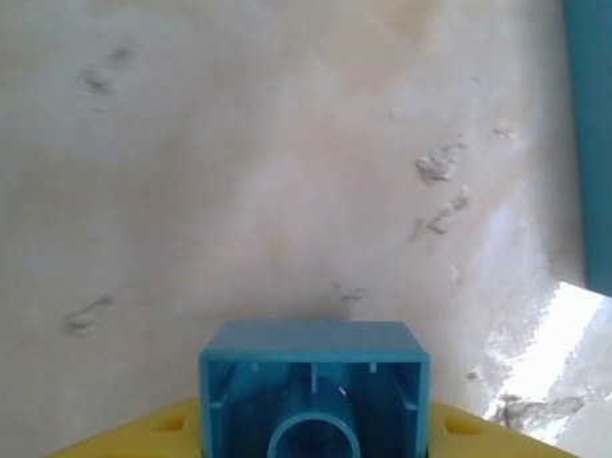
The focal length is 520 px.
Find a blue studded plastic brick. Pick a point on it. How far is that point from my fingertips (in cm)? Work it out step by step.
Where the fingertips would meet: pixel (315, 429), depth: about 9.4 cm
Blue studded plastic brick: pixel (315, 406), depth: about 7.2 cm
Ahead = object depth - fingertip depth = 7.2 - 9.4 = -2.2 cm
Right of the fingertips: about 0.0 cm
Down from the fingertips: about -1.1 cm
Distance = sqrt(ahead^2 + right^2 + down^2) = sqrt((-2.2)^2 + 0.0^2 + (-1.1)^2) = 2.5 cm
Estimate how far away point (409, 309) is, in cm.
10.7
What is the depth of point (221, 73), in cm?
10.7
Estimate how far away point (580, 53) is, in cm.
9.7
